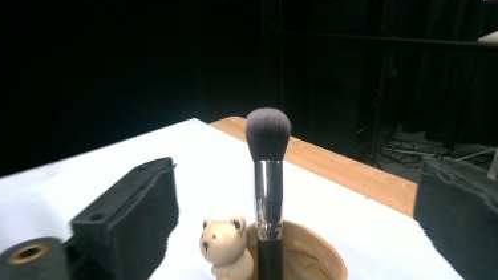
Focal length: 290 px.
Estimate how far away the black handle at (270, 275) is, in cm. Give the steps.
Physical size ≈ 1.4 cm
Opposite edges: (257, 276), (281, 275)
Size in pixels = sqrt((281 - 257)^2 + (276 - 275)^2) = 24 px
Distance = focal length * physical size / size in pixels = 290 * 1.4 / 24 = 16.9 cm
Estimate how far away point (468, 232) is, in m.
0.072
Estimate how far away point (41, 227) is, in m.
0.320
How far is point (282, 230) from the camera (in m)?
0.186
